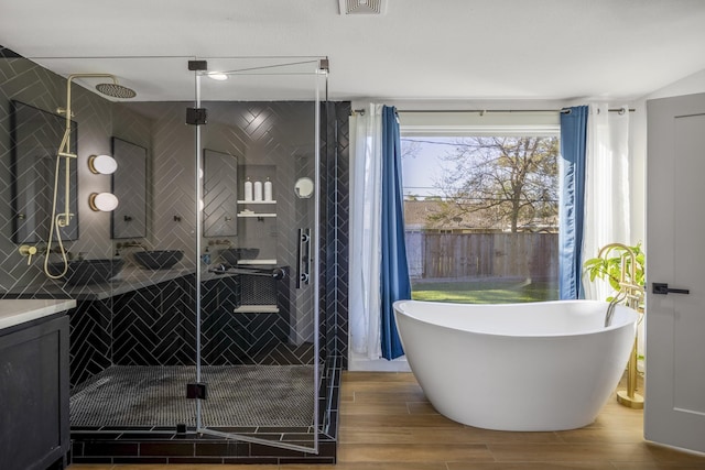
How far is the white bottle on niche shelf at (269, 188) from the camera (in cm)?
319.7
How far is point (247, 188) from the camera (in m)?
3.197
